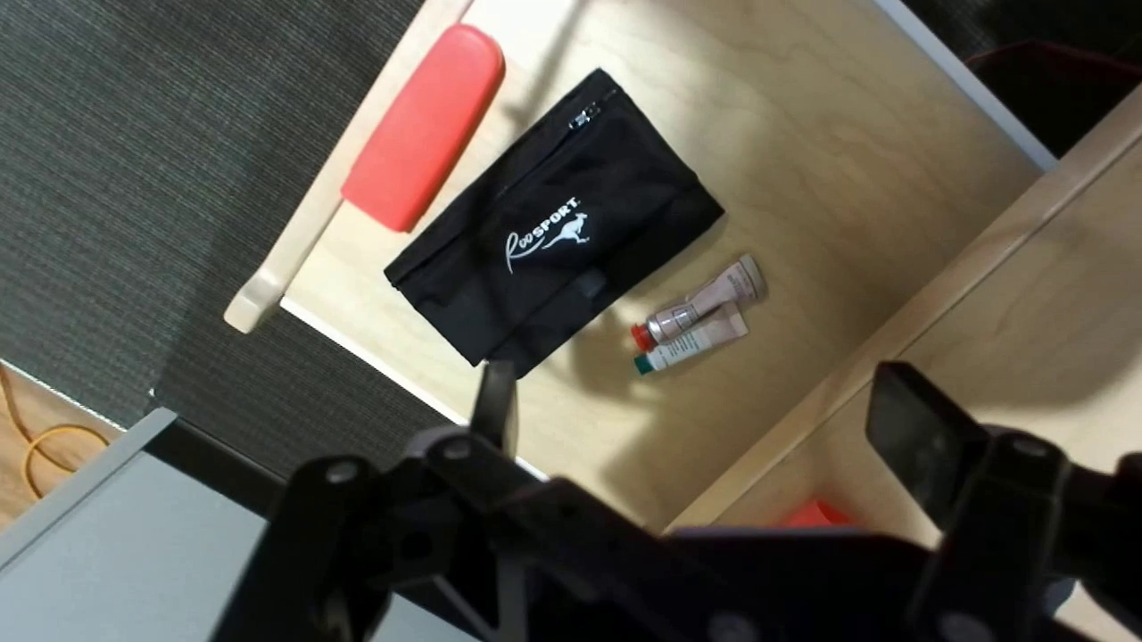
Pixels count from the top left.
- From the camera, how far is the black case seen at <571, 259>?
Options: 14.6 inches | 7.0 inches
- 14.6 inches
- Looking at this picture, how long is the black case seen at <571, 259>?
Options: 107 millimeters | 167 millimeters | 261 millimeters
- 167 millimeters
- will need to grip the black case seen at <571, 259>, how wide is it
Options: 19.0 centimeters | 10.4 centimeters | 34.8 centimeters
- 10.4 centimeters
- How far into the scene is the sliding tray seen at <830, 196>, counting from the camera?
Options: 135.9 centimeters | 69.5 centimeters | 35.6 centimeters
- 35.6 centimeters
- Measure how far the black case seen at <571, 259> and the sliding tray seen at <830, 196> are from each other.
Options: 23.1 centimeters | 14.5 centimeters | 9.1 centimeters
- 14.5 centimeters
